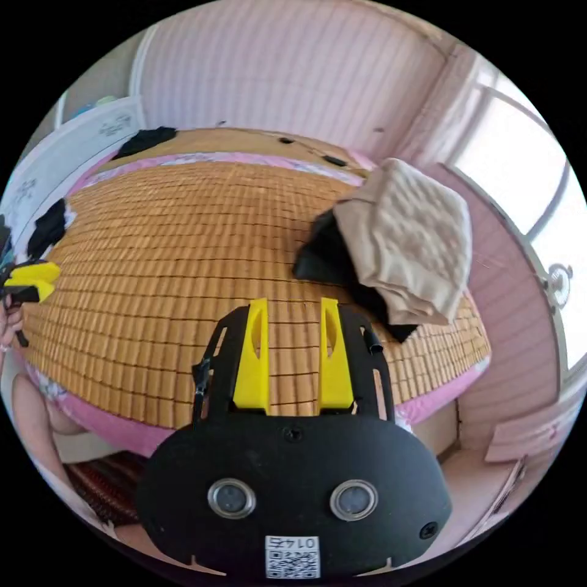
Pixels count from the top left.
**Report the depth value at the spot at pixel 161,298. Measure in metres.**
0.221 m.

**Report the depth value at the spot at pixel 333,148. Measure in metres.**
1.014 m.

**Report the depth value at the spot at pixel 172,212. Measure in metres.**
0.319 m.

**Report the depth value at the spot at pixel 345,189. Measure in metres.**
0.581 m.

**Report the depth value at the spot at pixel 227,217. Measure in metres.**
0.344 m.

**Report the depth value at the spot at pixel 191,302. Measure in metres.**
0.233 m.

